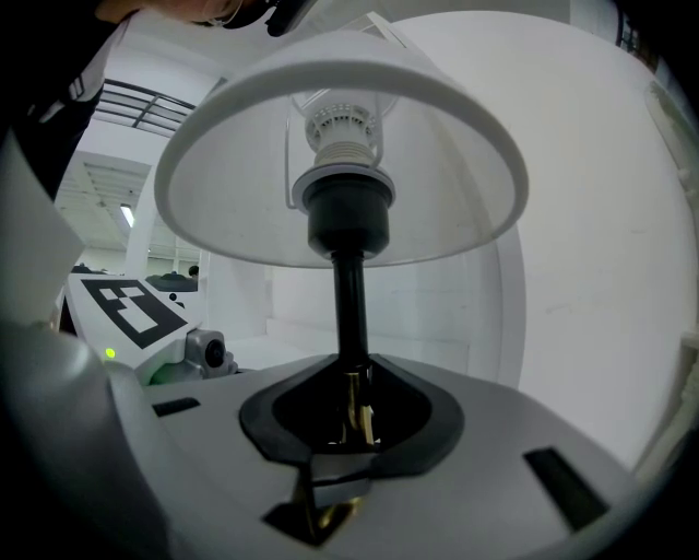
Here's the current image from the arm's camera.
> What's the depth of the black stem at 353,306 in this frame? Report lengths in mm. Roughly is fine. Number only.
96
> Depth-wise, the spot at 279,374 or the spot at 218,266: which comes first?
spot at 279,374
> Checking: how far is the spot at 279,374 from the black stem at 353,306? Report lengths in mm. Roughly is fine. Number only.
55
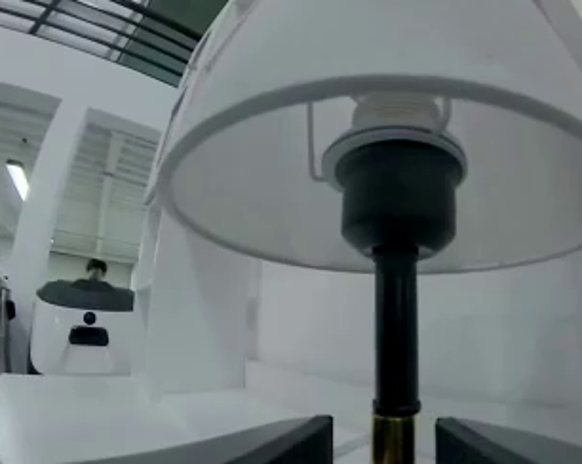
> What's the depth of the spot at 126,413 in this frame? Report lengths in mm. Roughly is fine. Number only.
464
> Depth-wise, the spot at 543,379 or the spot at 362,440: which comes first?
spot at 543,379
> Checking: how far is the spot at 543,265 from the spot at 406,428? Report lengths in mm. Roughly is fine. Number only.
305
